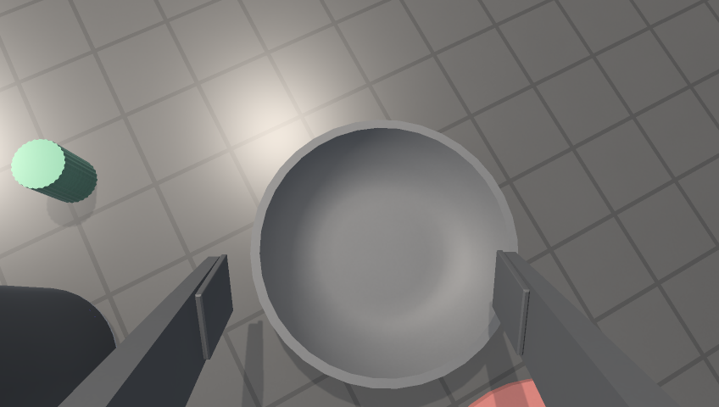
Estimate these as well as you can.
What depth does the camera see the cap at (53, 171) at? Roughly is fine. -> 156mm
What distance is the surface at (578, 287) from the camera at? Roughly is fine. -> 180mm
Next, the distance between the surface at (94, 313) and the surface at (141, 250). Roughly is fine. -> 26mm
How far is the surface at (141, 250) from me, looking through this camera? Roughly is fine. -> 174mm
